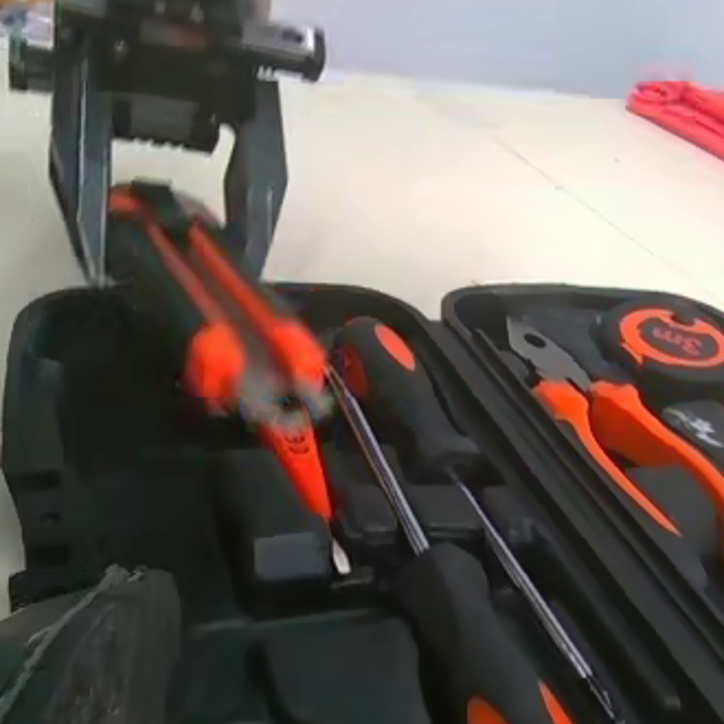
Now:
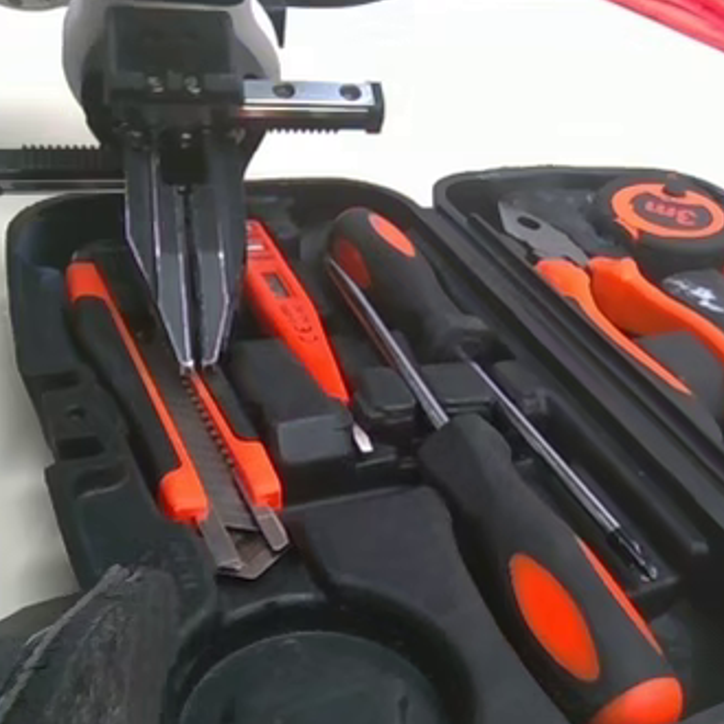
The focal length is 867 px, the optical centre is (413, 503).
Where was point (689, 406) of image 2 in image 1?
[674, 547]
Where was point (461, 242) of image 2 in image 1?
[463, 358]
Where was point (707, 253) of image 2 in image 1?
[710, 384]
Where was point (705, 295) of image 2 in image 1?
[703, 427]
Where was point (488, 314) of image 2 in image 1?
[482, 436]
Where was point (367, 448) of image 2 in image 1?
[345, 569]
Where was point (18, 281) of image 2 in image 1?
[16, 375]
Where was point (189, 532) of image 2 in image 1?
hidden
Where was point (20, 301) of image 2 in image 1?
[15, 396]
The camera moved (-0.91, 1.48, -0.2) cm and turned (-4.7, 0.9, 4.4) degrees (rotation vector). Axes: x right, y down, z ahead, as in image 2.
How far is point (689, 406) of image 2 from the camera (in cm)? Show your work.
Match in image 1: (674, 547)
Lens distortion: small
Without the rotation = (674, 547) rotated by (4.7, -0.9, -4.4) degrees = (659, 456)
Disparity in y = 456 - 406 = 50 px
Pixels from centre = 456 - 503 = -47 px
Depth = (focal length · move down - pixels from centre · move ahead) / disparity = (867 · 1.48 - (-47) · (-0.2)) / 50 = (1283.16 - 9.4) / 50 = 1273.76 / 50 = 25.5 cm
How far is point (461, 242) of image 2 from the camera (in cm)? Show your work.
Match in image 1: (463, 358)
Lens distortion: small
Without the rotation = (463, 358) rotated by (4.7, -0.9, -4.4) degrees = (436, 281)
Disparity in y = 281 - 242 = 39 px
Pixels from centre = 281 - 503 = -222 px
Depth = (focal length · move down - pixels from centre · move ahead) / disparity = (867 · 1.48 - (-222) · (-0.2)) / 39 = (1283.16 - 44.4) / 39 = 1238.76 / 39 = 31.8 cm
